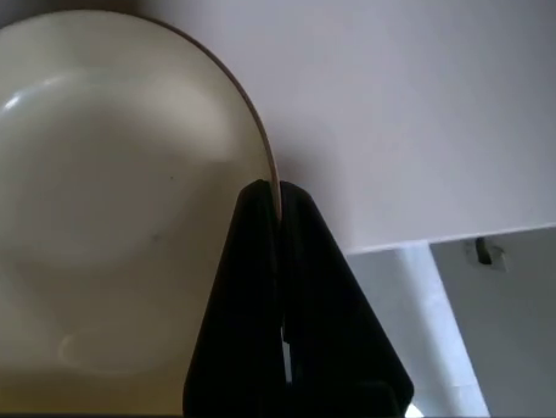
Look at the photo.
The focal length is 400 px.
The front-to-back separation from point x=136, y=140 back to point x=506, y=372 is 266 mm.
The range from the camera to point x=114, y=325 is 153 mm.
From point x=69, y=322 to point x=112, y=323 it is 17 mm.
From the look of it, point x=69, y=322 is 152 mm from the camera.
